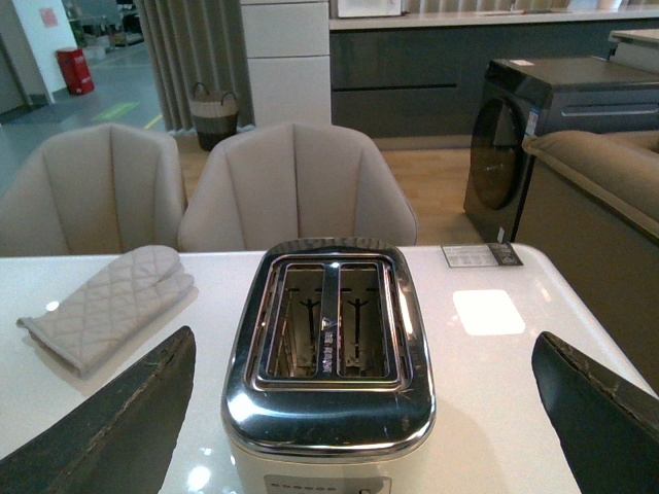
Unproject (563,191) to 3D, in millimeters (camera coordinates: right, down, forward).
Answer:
(837, -214, 1454)

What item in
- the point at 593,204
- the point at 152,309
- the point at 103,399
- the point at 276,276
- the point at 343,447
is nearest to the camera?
the point at 103,399

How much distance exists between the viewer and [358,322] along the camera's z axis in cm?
45.1

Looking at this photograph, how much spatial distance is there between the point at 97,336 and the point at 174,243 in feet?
1.109

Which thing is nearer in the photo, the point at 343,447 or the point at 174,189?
the point at 343,447

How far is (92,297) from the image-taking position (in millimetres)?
617

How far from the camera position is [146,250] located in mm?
731

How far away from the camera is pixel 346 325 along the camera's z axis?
0.452 metres

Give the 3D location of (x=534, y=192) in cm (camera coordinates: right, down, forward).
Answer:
(83.0, -23.7, 164.7)

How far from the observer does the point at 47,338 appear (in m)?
0.538

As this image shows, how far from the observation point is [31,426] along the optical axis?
0.469m

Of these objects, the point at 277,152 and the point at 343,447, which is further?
the point at 277,152

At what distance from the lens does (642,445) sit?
7.0 centimetres

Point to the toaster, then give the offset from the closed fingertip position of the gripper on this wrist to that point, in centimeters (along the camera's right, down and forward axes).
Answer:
(330, 351), offset (-0.7, 5.3, 21.2)

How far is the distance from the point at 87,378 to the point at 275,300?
1.086 ft

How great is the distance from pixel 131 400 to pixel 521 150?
191.1cm

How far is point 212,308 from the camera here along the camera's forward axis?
0.644 metres
